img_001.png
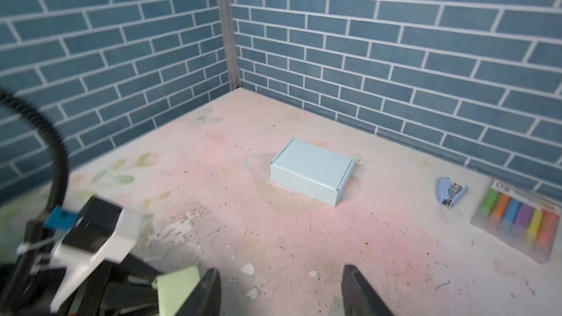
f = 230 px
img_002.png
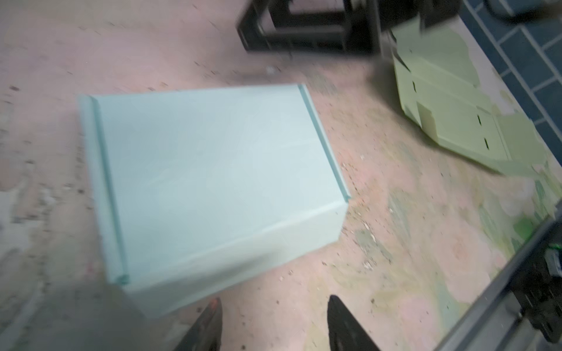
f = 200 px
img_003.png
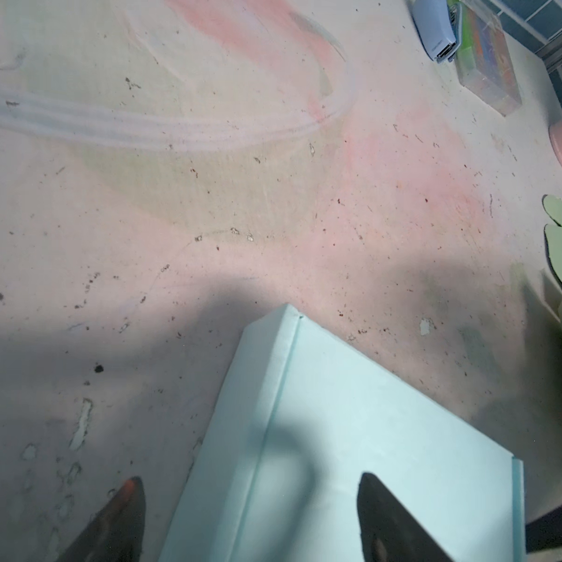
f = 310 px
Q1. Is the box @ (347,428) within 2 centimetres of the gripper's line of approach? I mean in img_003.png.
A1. No.

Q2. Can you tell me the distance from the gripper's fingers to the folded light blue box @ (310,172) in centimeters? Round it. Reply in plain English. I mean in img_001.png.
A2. Estimated at 37 centimetres.

